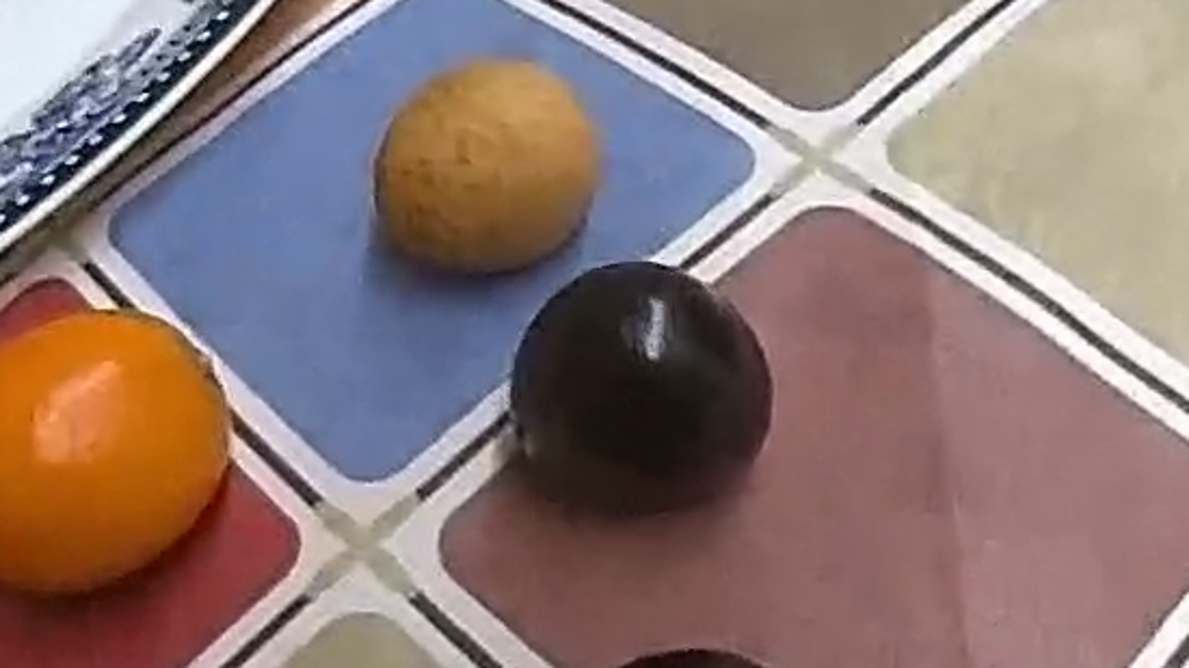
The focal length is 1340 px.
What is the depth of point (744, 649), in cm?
14.0
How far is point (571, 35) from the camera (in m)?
0.186
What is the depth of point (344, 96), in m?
0.183
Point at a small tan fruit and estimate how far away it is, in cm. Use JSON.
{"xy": [483, 182], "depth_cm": 15.0}
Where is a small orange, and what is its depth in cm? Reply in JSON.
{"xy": [85, 437], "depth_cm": 12.9}
